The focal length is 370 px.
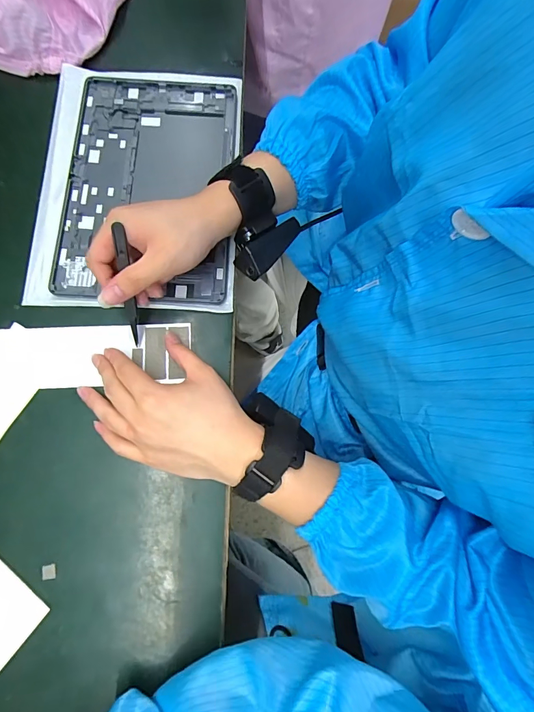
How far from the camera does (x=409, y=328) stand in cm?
24.7

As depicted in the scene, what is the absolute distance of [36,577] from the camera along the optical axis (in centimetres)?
30.3

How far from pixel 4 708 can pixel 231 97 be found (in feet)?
1.950

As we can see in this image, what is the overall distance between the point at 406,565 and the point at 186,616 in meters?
0.178

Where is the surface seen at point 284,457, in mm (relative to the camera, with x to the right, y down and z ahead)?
(12, 77, 292)

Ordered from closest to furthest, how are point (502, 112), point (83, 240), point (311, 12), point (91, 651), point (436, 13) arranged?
point (502, 112), point (436, 13), point (91, 651), point (83, 240), point (311, 12)

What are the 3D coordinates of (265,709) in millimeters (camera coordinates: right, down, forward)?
(-3, 216, 242)

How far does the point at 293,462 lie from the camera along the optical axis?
29.5 cm

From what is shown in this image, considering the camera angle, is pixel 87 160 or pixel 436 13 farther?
pixel 87 160

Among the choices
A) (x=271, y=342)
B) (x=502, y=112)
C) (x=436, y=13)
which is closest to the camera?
(x=502, y=112)

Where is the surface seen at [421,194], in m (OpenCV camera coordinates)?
(0.088, -0.093, 0.217)

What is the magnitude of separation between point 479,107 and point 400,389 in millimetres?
164

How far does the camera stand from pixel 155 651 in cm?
29.9

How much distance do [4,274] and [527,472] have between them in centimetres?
43.7

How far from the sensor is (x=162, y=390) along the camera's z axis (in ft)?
0.956

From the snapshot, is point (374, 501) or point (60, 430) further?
point (60, 430)

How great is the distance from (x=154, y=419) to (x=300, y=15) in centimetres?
74.1

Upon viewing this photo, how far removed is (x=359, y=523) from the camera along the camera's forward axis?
0.291m

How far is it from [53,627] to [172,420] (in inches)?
7.65

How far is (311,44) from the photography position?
62.7cm

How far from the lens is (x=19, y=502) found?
12.32 inches

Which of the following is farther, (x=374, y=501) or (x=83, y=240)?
(x=83, y=240)

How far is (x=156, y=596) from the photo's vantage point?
30.8 cm
